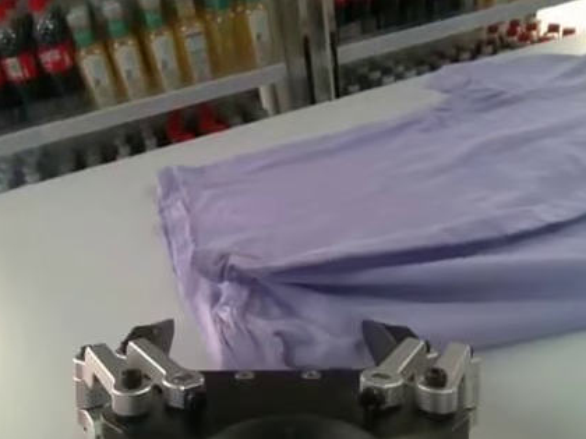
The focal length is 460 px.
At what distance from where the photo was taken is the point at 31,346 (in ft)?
0.87

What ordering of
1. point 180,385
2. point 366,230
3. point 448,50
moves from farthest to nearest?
point 448,50 > point 366,230 > point 180,385

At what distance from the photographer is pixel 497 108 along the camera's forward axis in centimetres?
48.0

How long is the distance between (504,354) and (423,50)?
4.368ft

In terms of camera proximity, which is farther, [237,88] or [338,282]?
[237,88]

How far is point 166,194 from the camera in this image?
15.83 inches

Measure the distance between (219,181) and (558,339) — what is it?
28.0 centimetres

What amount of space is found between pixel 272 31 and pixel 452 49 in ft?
2.15

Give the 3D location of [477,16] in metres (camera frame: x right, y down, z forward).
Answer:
(0.439, -0.488, 1.154)

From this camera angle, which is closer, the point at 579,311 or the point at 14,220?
the point at 579,311

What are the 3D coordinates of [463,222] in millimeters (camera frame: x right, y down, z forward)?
(111, 2, 316)

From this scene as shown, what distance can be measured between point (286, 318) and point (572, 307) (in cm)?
14.7

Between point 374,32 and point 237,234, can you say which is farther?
point 374,32

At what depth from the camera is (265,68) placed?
3.311 feet

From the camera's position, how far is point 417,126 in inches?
18.13

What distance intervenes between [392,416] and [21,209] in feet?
1.31

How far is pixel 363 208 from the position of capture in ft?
1.17

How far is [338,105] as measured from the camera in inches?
21.30

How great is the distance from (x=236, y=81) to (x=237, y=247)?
2.454 feet

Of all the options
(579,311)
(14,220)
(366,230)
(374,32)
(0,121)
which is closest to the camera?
(579,311)

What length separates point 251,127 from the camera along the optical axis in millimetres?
518

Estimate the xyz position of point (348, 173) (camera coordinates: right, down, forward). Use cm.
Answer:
(4.6, -3.9, 40.3)

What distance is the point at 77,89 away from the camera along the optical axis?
3.002 feet
